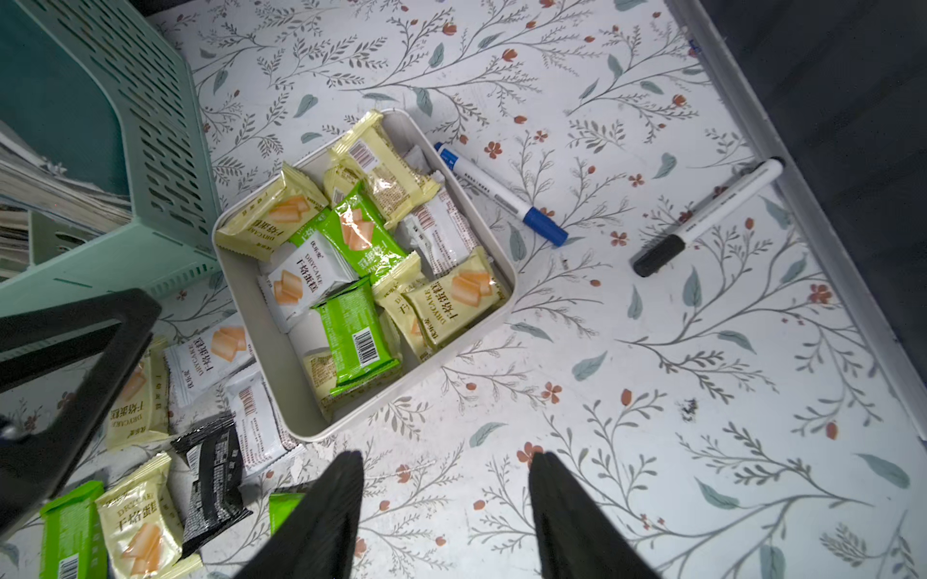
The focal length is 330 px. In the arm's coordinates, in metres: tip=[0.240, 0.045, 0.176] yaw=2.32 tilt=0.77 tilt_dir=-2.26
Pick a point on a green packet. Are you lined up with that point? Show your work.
Green packet: pixel (352, 227)
Where the gripper would land if lowered vertically: (477, 419)
Error right in the image ≈ -0.098 m
Error up in the image ≈ 0.139 m
Image right, in the arm's axes = (cos(yaw), sin(yaw)) = (cos(2.32), sin(2.32)) = (-0.681, 0.732)
Image up, in the arm's axes = (-sin(yaw), cos(yaw)) = (-0.732, -0.681)
Move = error right × image right + error up × image up = -0.098 × (-0.681, 0.732) + 0.139 × (-0.732, -0.681) = (-0.035, -0.166) m
Goal = tip + move = (0.240, 0.045) + (-0.035, -0.166) = (0.205, -0.121) m
Distance to move = √((-0.035)² + (-0.166)²) = 0.170 m
Lined up (within 0.02 m)? 0.170 ≥ 0.02, so no
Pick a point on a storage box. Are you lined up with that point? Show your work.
Storage box: pixel (278, 360)
Where the gripper would land if lowered vertically: (477, 419)
Error right in the image ≈ -0.151 m
Error up in the image ≈ 0.040 m
Image right, in the arm's axes = (cos(yaw), sin(yaw)) = (cos(2.32), sin(2.32)) = (-0.681, 0.732)
Image up, in the arm's axes = (-sin(yaw), cos(yaw)) = (-0.732, -0.681)
Move = error right × image right + error up × image up = -0.151 × (-0.681, 0.732) + 0.040 × (-0.732, -0.681) = (0.074, -0.138) m
Goal = tip + move = (0.240, 0.045) + (0.074, -0.138) = (0.314, -0.093) m
Distance to move = √(0.074² + (-0.138)²) = 0.157 m
Lined up (within 0.02 m)? 0.157 ≥ 0.02, so no
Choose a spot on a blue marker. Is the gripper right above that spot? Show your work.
Blue marker: pixel (465, 170)
Where the gripper would land if lowered vertically: (477, 419)
Error right in the image ≈ -0.006 m
Error up in the image ≈ 0.199 m
Image right, in the arm's axes = (cos(yaw), sin(yaw)) = (cos(2.32), sin(2.32)) = (-0.681, 0.732)
Image up, in the arm's axes = (-sin(yaw), cos(yaw)) = (-0.732, -0.681)
Move = error right × image right + error up × image up = -0.006 × (-0.681, 0.732) + 0.199 × (-0.732, -0.681) = (-0.142, -0.140) m
Goal = tip + move = (0.240, 0.045) + (-0.142, -0.140) = (0.098, -0.095) m
Distance to move = √((-0.142)² + (-0.140)²) = 0.199 m
Lined up (within 0.02 m)? 0.199 ≥ 0.02, so no
